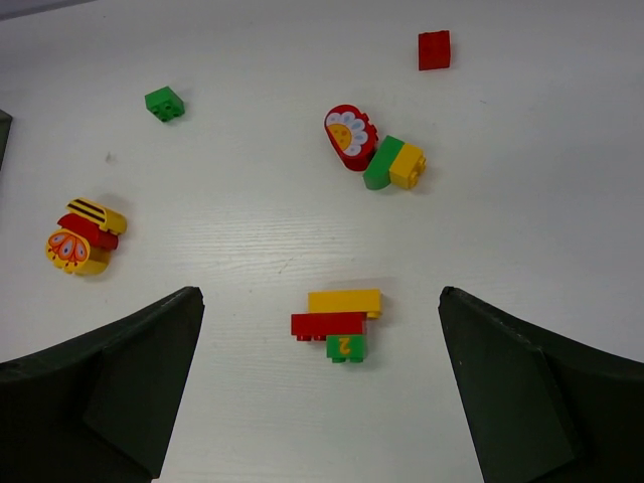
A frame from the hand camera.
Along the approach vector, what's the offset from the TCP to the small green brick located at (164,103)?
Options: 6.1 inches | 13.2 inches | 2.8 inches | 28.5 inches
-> 13.2 inches
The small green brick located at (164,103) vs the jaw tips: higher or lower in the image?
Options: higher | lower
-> higher
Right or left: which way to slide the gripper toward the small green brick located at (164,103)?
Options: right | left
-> left
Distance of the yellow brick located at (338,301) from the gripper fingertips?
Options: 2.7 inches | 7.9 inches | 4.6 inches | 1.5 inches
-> 7.9 inches
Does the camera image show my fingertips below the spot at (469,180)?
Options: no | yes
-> yes
